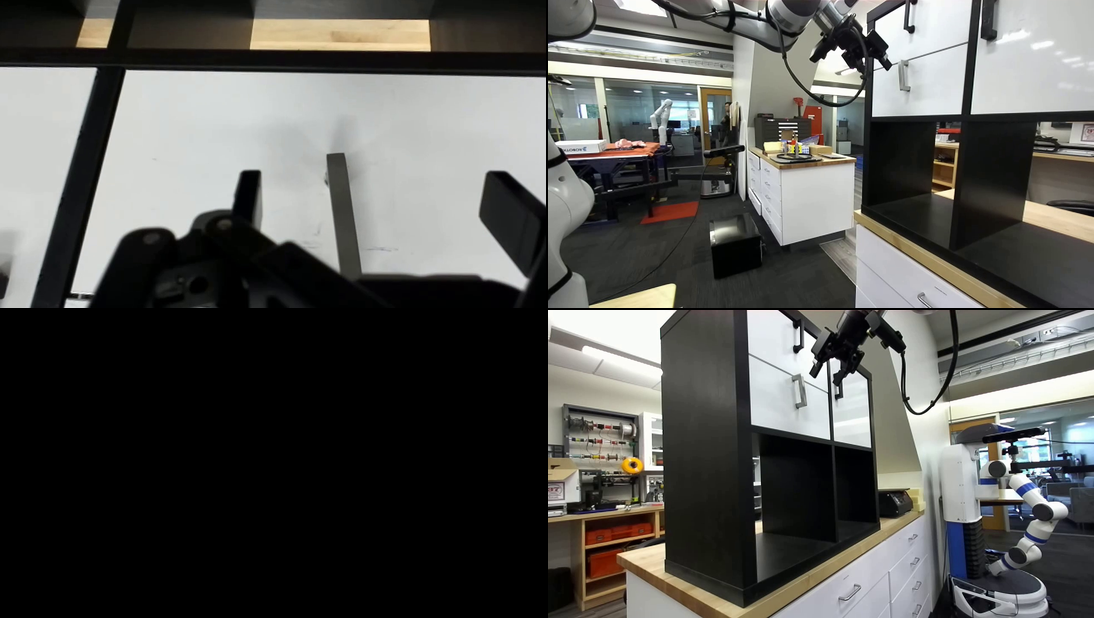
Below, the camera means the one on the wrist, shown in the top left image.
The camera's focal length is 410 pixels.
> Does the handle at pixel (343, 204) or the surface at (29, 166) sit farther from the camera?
surface at (29, 166)
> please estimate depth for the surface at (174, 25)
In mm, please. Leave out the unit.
424
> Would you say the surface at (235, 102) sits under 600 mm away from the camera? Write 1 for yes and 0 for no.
1
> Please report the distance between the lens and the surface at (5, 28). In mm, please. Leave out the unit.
680
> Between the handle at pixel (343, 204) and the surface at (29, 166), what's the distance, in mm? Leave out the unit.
225
